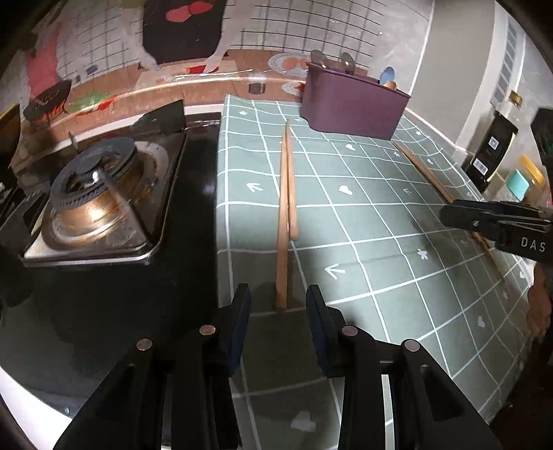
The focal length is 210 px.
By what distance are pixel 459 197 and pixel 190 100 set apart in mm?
537

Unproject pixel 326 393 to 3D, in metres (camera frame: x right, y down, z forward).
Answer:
(0.028, 0.091, 0.095)

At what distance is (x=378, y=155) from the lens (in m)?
0.288

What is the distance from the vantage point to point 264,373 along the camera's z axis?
0.099m

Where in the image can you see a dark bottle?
(491, 149)

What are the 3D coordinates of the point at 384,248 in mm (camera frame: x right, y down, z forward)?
(95, 13, 172)

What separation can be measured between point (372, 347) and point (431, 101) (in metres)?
0.558

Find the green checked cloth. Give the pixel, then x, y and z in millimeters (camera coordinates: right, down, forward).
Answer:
(380, 249), at (90, 14, 171)

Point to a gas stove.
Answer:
(97, 201)

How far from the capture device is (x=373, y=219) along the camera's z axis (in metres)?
0.195

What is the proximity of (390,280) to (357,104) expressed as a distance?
10.88 inches

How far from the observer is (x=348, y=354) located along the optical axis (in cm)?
6.6

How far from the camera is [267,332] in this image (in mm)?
116

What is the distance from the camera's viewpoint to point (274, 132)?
0.286 m

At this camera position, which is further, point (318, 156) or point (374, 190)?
point (318, 156)

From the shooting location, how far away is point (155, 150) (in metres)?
0.216

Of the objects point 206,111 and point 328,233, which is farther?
point 206,111

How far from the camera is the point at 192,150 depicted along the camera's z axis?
0.228 meters

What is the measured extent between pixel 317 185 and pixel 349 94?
18.1 centimetres

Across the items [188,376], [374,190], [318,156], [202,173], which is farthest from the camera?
[318,156]

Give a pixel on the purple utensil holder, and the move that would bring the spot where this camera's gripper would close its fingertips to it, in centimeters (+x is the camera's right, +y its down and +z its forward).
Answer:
[353, 104], offset (11.9, -23.9, 14.6)
